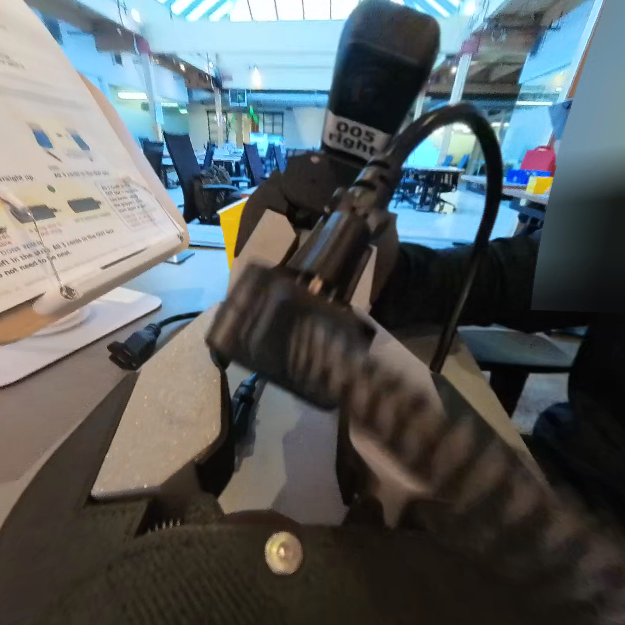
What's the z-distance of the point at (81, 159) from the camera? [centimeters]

Its depth is about 31.9 cm.

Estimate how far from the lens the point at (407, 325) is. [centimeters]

Approximately 42.1 cm.

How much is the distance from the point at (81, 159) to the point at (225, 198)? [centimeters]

approx 204.1 cm

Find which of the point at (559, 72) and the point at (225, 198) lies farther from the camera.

The point at (559, 72), it's more distant.

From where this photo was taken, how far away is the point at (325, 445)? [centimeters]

That's 23.6 cm.

